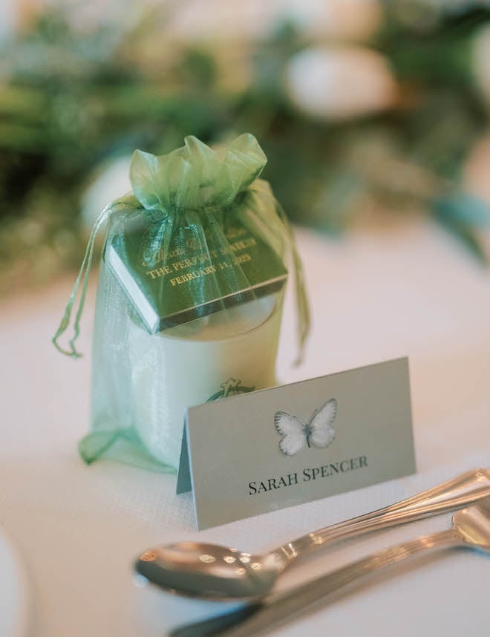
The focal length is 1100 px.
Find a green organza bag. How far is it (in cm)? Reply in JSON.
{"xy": [184, 298], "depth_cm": 42.1}
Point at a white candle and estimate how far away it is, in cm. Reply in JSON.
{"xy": [200, 367], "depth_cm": 43.2}
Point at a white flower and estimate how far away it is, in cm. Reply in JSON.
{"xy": [340, 82], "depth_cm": 71.5}
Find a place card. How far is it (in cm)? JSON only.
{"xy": [297, 442], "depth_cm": 43.9}
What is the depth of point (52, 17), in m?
0.730
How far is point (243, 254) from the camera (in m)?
0.442
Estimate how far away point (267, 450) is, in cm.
43.5
